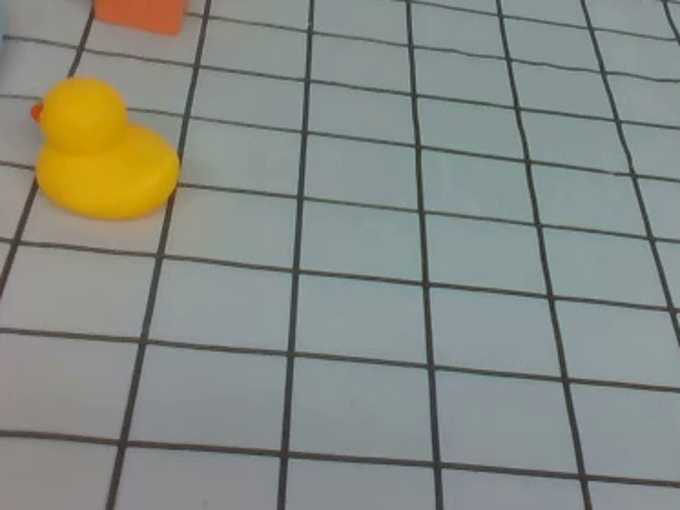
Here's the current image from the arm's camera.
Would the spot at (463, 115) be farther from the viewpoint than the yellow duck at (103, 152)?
Yes.

